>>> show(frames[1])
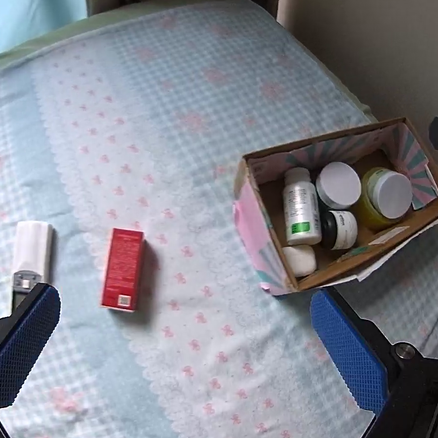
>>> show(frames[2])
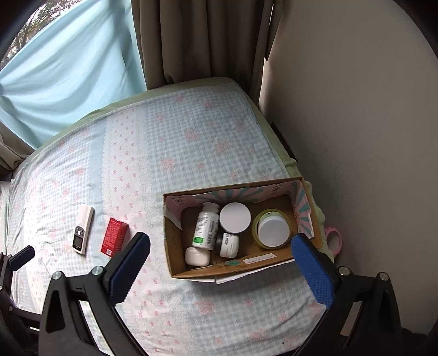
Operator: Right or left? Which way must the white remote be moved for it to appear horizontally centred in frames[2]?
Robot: right
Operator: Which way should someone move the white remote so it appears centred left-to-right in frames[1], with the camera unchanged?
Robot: right
